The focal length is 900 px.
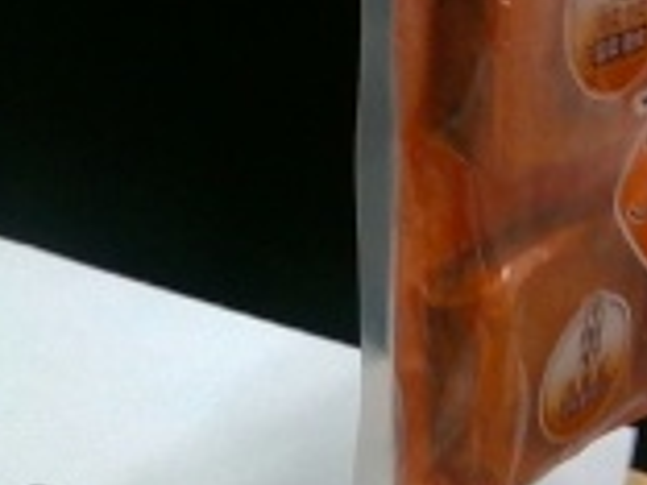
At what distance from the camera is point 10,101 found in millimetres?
1450

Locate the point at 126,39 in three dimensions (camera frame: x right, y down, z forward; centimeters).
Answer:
(-29.6, -30.1, 135.3)

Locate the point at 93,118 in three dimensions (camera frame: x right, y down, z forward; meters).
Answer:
(-0.362, -0.194, 1.403)

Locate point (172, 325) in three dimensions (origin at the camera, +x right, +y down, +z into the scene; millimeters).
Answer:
(-101, 55, 586)

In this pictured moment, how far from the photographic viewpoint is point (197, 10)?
1.304 m

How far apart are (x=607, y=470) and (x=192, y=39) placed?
0.975m

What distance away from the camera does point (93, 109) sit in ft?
4.592

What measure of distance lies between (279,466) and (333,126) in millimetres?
851

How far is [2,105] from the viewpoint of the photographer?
4.780 ft

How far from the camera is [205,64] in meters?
1.314

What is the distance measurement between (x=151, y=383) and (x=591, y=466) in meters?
0.247

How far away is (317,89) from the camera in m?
1.258

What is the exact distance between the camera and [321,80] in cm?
125.3

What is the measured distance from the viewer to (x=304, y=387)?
53.3 centimetres

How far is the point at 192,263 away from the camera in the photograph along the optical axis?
1.399 m
